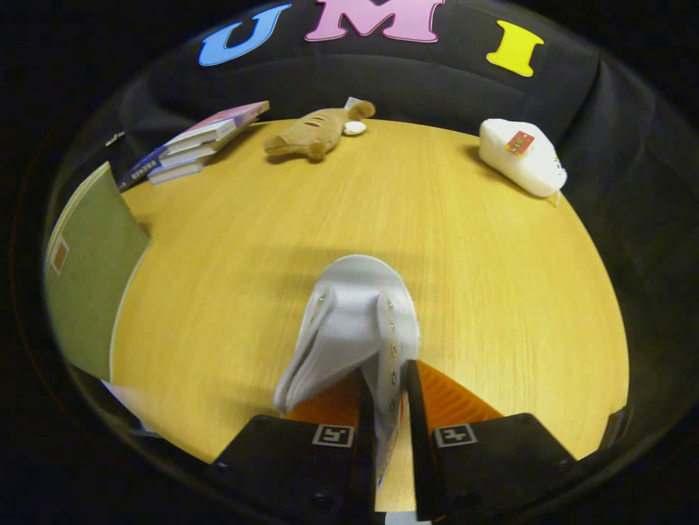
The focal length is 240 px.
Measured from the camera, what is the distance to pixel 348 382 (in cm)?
11.3

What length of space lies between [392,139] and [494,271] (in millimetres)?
364

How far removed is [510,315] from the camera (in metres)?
0.19

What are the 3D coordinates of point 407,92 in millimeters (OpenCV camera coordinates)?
(123, -538, 480)

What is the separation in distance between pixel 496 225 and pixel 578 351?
8.41 inches

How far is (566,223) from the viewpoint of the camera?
10.91 inches

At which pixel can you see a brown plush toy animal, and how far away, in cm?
(316, 131), 34.0 cm

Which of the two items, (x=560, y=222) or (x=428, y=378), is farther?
(x=560, y=222)

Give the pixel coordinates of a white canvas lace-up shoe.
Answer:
(352,328)

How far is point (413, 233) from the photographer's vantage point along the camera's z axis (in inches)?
10.19

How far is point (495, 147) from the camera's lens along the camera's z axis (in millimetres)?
297

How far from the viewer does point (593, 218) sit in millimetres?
404

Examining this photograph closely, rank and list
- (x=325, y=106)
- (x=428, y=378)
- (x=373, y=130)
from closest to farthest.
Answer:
1. (x=428, y=378)
2. (x=373, y=130)
3. (x=325, y=106)

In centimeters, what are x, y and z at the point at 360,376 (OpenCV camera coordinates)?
(0.4, 7.4, 12.1)

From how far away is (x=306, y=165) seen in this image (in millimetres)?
355

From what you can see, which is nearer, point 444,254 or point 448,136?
point 444,254

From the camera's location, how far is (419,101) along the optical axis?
0.50 meters

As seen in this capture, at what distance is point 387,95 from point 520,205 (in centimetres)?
50.7

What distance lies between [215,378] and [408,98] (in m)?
0.77

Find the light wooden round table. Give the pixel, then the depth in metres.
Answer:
(491, 277), 0.220 metres
